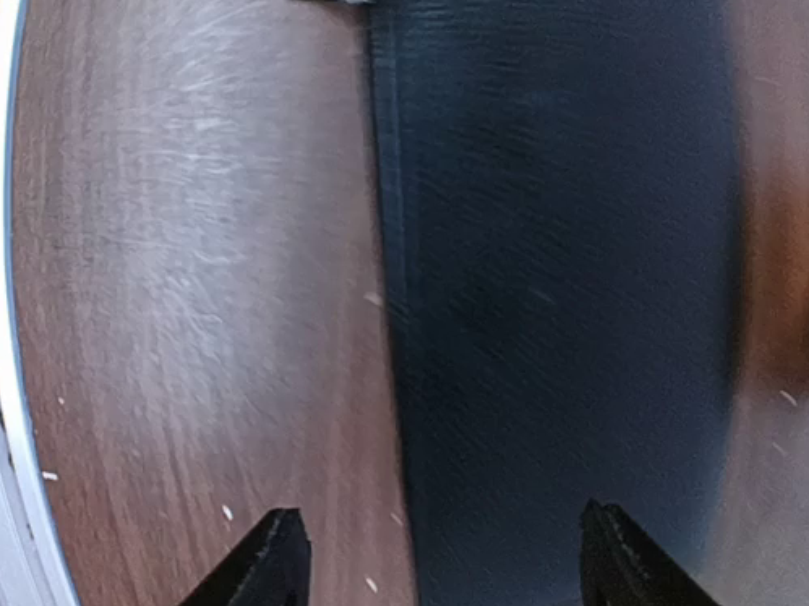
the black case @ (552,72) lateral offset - right by 0.03 m
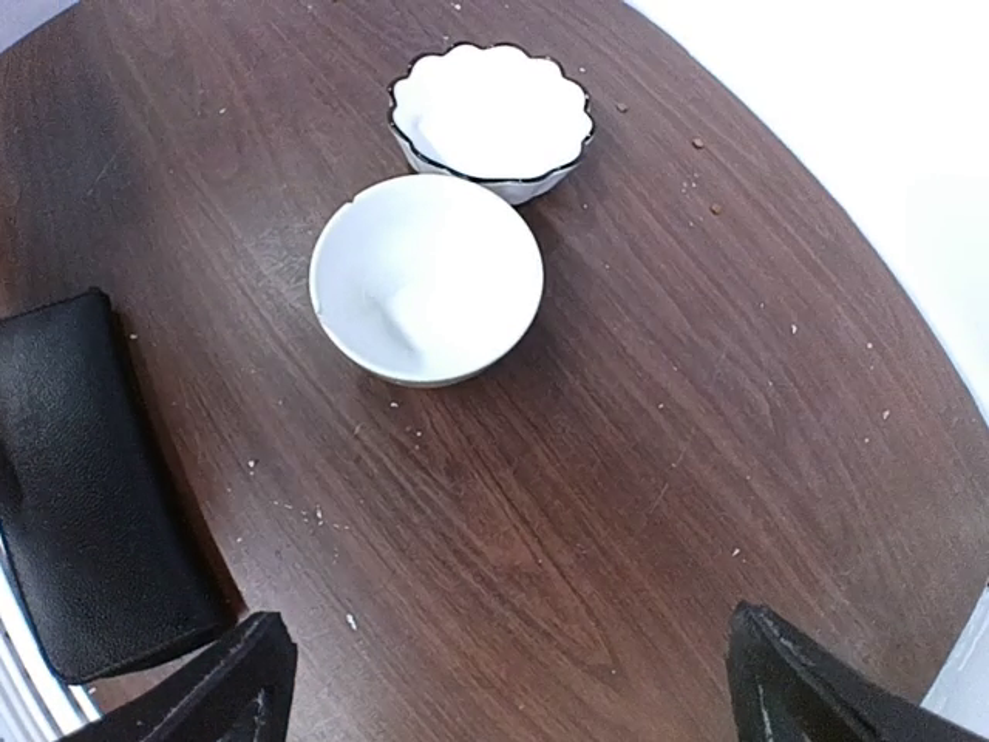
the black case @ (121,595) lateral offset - left by 0.20 m
